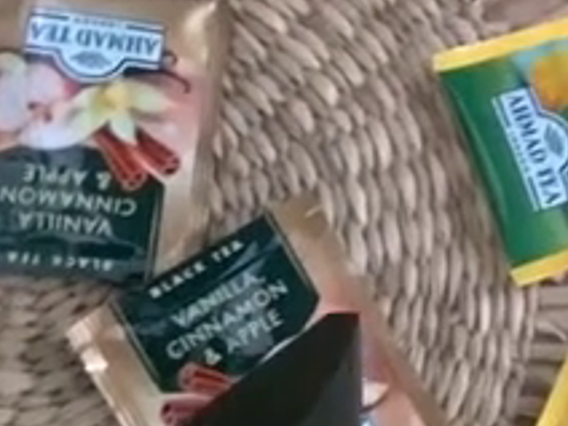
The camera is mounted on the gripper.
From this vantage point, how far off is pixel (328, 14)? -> About 231 millimetres
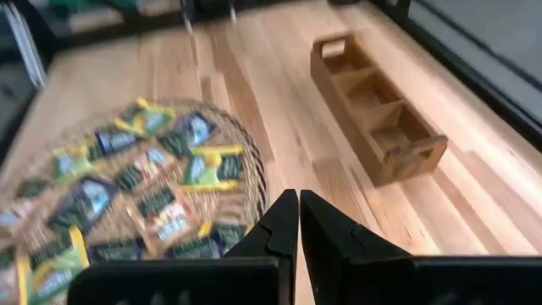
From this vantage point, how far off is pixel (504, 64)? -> About 1586 millimetres
